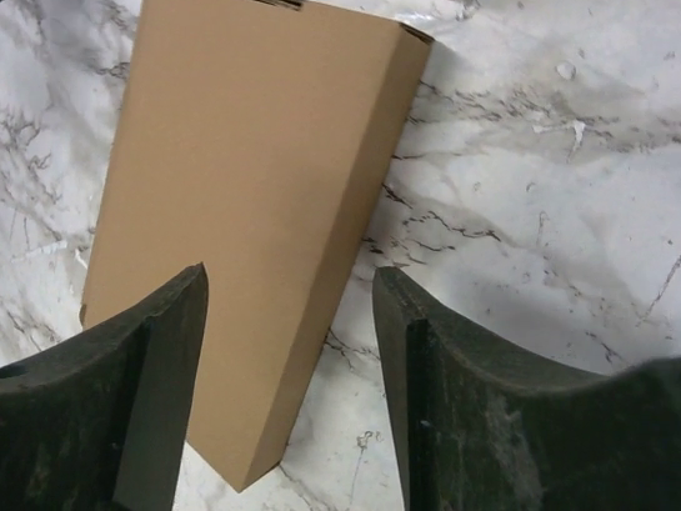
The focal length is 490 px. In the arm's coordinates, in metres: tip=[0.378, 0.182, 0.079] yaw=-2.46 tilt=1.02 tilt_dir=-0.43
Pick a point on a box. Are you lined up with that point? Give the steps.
Box: pixel (266, 99)
Where the gripper would land if lowered vertically: (383, 256)
Offset right in the image ≈ -0.031 m
Offset up in the image ≈ 0.061 m
Image right, in the arm's axes = (cos(yaw), sin(yaw)) = (cos(-2.46), sin(-2.46)) = (-0.777, -0.630)
Image up, in the arm's axes = (-sin(yaw), cos(yaw)) = (0.630, -0.777)
Move = offset right × image right + offset up × image up = -0.031 × (-0.777, -0.630) + 0.061 × (0.630, -0.777) = (0.063, -0.028) m
Target = tip + move = (0.378, 0.182) + (0.063, -0.028) = (0.441, 0.154) m
Length of the move = √(0.063² + (-0.028)²) = 0.069 m
Lined up (within 0.02 m)? 0.069 ≥ 0.02, so no
